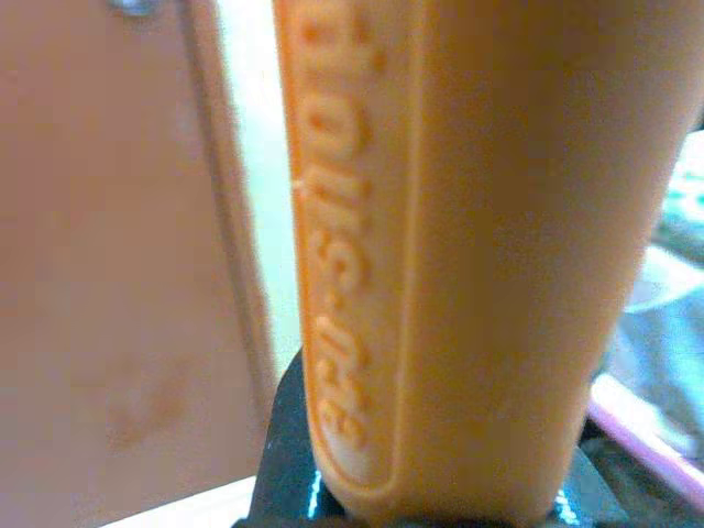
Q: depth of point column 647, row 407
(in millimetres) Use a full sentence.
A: Point column 647, row 407 appears at a camera distance of 607 mm.
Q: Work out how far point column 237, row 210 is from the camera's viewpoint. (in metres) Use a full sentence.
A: The estimated depth of point column 237, row 210 from the camera is 0.683 m.
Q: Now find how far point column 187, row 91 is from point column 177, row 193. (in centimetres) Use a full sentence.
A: The distance of point column 177, row 193 from point column 187, row 91 is about 14.0 cm.
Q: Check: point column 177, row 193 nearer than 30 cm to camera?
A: no
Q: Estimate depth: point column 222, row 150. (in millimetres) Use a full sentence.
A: Point column 222, row 150 has a depth from the camera of 632 mm.
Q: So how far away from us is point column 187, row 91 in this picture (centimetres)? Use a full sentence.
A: Point column 187, row 91 sits 58.0 cm from the camera.
